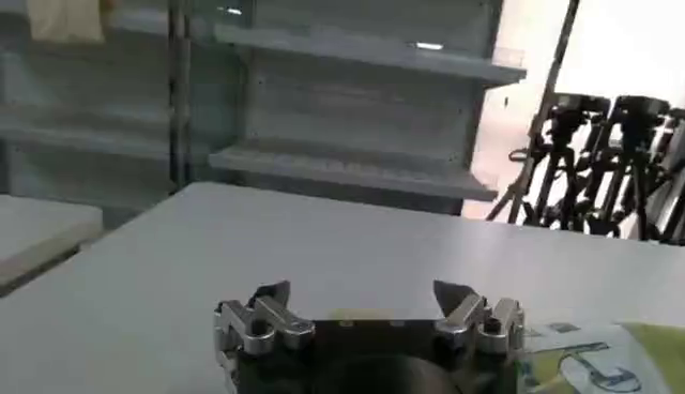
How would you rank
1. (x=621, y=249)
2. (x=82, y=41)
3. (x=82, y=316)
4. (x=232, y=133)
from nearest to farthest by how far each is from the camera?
1. (x=82, y=316)
2. (x=621, y=249)
3. (x=82, y=41)
4. (x=232, y=133)

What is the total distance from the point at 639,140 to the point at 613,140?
0.236ft

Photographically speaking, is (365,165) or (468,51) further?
(468,51)

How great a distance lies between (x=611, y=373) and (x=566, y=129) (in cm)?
118.9

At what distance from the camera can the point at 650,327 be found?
0.22 meters

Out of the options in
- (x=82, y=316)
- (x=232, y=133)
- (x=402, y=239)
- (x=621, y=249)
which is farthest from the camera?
(x=232, y=133)

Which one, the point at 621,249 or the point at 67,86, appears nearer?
the point at 621,249

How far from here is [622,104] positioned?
1.16 metres

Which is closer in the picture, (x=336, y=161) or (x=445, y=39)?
(x=336, y=161)

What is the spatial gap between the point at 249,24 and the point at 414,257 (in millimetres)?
1225

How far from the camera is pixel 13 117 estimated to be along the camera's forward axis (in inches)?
46.79

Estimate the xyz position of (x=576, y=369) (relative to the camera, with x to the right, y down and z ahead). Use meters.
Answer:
(0.144, 0.104, 0.216)

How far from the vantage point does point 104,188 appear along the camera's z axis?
4.778 ft

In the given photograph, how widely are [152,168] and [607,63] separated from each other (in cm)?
200.3

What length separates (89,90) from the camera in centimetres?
138.0

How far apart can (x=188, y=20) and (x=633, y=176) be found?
1.54m

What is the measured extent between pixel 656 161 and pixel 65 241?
6.177ft

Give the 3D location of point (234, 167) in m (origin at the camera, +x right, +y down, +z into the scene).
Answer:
(-0.334, -0.104, 1.085)

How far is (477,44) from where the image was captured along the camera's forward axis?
135.2 cm

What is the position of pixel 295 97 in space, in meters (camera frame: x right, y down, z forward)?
(-0.185, -0.403, 1.374)

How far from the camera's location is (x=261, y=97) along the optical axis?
1.38m

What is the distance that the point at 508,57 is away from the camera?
1.39 meters

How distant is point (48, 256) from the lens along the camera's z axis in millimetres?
360
